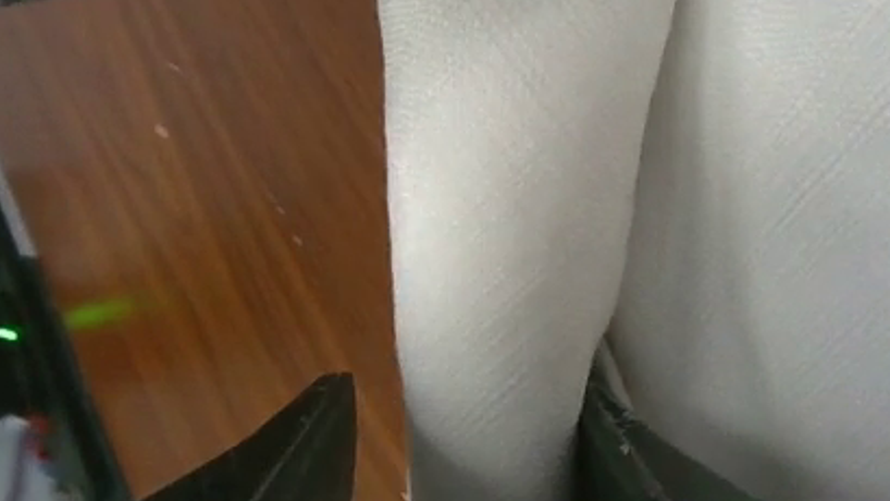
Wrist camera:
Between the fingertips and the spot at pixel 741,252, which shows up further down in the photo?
The fingertips.
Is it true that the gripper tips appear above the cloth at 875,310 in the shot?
No.
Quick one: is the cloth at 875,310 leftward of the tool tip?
No.
